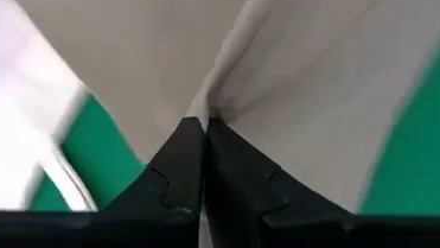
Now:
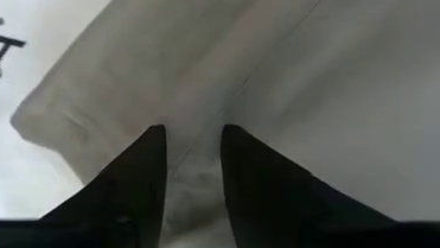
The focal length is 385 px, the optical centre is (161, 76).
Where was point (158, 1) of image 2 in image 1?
out of view
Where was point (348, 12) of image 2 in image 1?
out of view
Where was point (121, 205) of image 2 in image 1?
on the gripper
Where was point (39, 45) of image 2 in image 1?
out of view
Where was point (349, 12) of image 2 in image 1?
out of view
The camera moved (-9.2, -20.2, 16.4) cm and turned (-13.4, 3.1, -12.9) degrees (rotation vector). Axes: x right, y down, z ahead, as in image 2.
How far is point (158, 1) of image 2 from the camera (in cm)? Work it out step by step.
Same point in image 1: out of view, so can't triangulate
Estimated depth ~ 15.6 cm
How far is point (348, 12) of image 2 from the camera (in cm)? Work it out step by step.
Same point in image 1: out of view, so can't triangulate
Estimated depth ~ 13.3 cm
